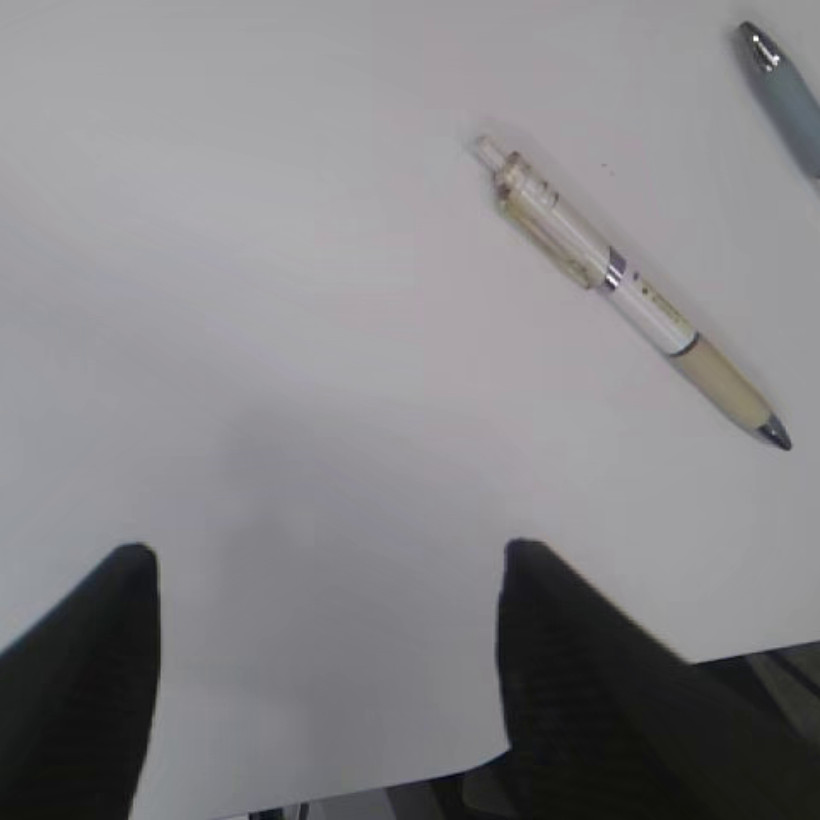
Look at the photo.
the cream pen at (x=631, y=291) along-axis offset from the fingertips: 163 millimetres.
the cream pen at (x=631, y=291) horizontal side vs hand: Right.
